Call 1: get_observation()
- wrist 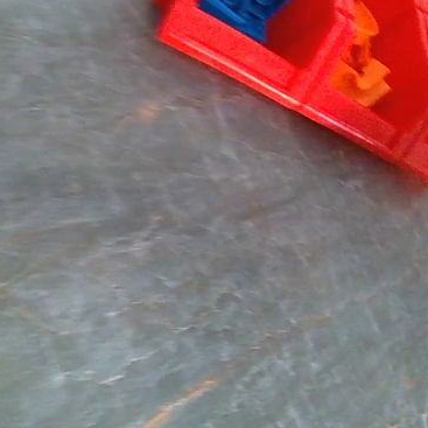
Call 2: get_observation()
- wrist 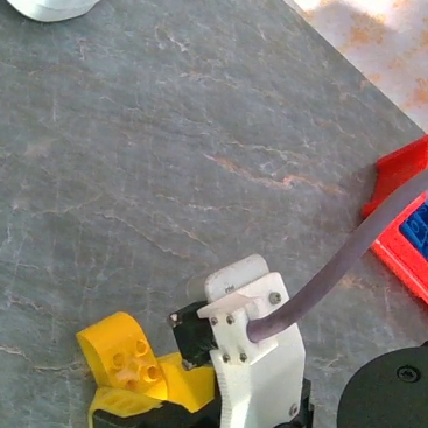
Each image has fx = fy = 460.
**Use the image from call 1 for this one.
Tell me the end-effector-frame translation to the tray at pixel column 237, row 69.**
1.9 cm to the right, 0.7 cm up, 25.1 cm forward.

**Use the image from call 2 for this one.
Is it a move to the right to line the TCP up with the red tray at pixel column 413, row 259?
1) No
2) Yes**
2

